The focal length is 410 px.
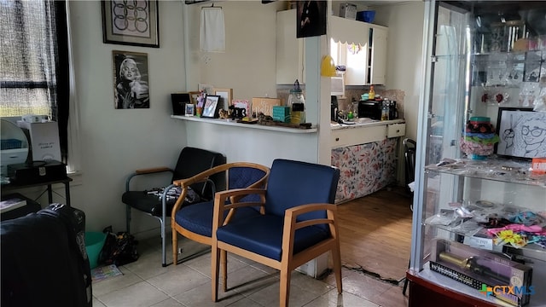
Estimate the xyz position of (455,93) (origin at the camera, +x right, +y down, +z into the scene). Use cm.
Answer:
(100, -33, 223)

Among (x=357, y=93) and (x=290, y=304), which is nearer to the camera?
(x=290, y=304)

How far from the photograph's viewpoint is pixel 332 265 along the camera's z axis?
302cm

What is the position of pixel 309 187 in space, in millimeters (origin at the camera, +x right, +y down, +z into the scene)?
(229, 213, 2568)

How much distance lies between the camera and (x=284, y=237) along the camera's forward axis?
7.18 feet

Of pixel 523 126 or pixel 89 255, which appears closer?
pixel 523 126

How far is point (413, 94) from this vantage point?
5.18 meters

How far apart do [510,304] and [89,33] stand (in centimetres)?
322

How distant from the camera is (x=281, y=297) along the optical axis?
7.31ft

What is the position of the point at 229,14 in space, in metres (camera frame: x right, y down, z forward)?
(-0.45, -1.41, 4.14)

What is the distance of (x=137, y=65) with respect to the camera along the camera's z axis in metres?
3.38

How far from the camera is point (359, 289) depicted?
2695 millimetres

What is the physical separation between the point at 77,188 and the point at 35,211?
2.13 ft

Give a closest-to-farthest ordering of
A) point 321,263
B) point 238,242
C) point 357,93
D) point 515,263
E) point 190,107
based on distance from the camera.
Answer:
point 515,263 → point 238,242 → point 321,263 → point 190,107 → point 357,93

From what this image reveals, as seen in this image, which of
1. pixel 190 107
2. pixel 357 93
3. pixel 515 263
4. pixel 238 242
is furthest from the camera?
pixel 357 93

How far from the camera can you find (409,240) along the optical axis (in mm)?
3512

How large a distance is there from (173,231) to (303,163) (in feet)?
3.65

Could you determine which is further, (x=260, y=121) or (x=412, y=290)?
(x=260, y=121)

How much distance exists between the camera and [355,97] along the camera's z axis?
550 centimetres

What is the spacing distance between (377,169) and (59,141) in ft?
11.5

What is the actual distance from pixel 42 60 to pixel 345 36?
326cm

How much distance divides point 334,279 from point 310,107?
1209 millimetres

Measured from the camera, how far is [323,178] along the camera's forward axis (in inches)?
99.2
